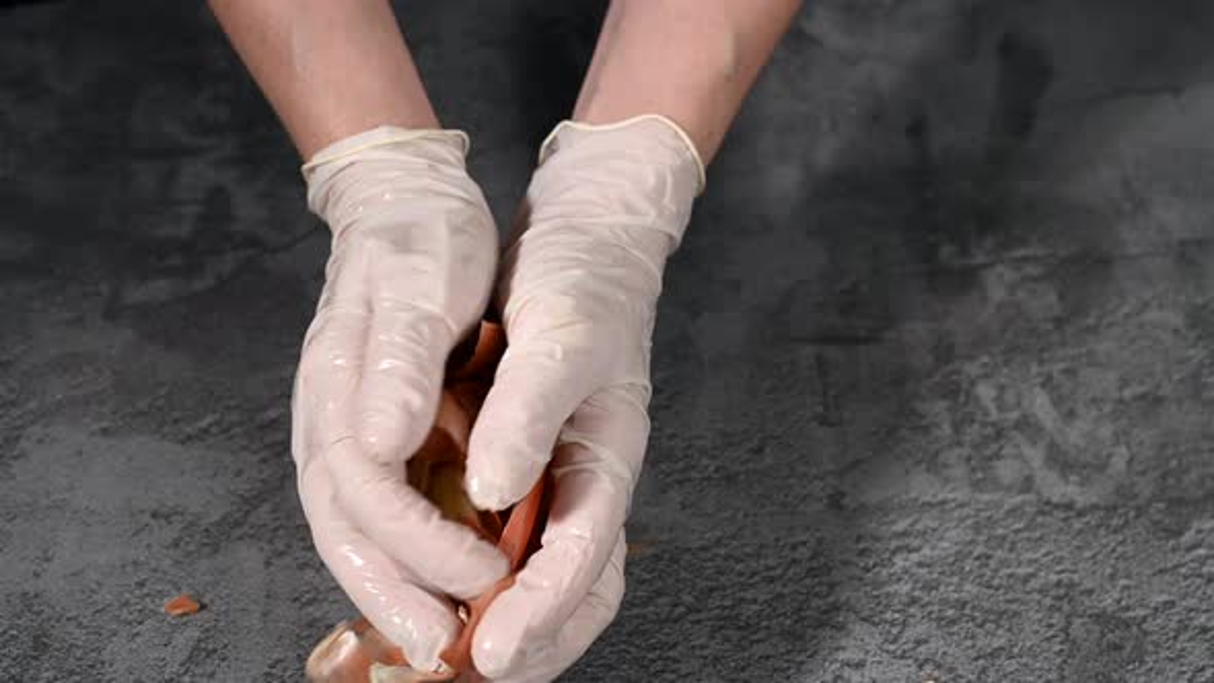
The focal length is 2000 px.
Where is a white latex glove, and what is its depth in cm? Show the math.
Location: (391, 375)
Edge pixels: (391, 128), (391, 638)
Apparent size = 638 - 128 = 510 px
True size ~ 17.5 cm
Distance from the camera = focal length * true size / apparent size = 2000 * 17.5 / 510 = 68.6 cm
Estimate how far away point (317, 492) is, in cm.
68.5
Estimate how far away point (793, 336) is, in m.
0.852
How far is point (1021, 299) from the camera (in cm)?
86.8
